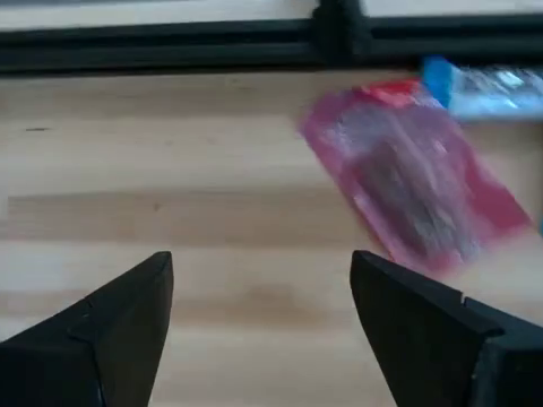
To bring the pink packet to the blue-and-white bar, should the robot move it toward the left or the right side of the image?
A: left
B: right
B
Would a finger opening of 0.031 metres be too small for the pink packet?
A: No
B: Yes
B
